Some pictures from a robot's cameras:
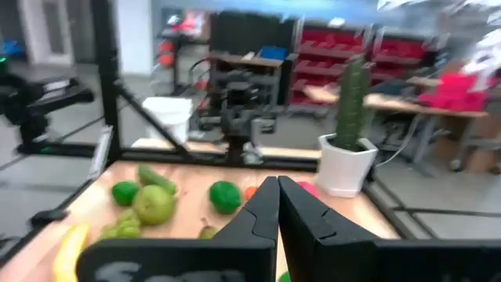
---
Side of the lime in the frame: left.
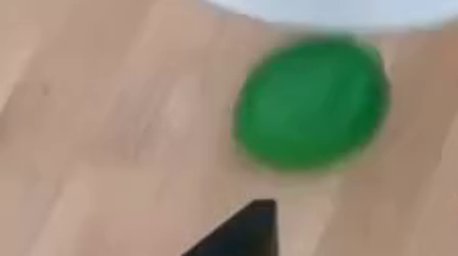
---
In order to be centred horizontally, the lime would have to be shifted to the left.
